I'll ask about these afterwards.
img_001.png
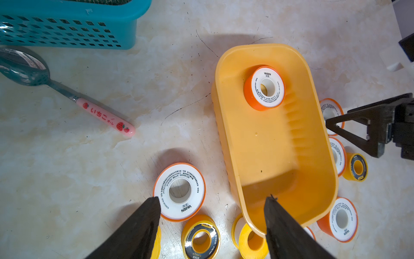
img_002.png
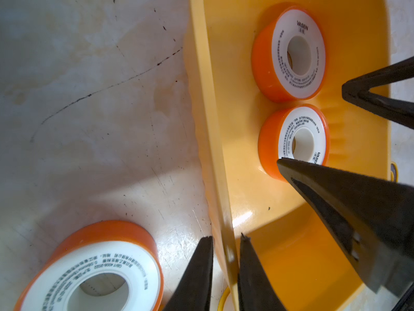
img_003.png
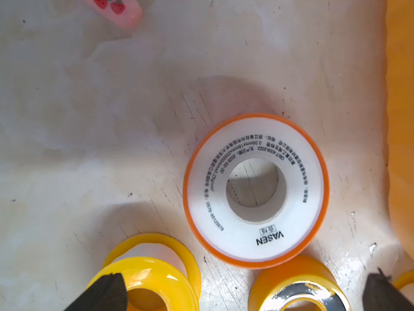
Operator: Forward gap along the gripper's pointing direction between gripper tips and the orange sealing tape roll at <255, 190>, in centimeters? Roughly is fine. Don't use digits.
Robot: seven centimetres
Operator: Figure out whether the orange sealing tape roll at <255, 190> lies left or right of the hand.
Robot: right
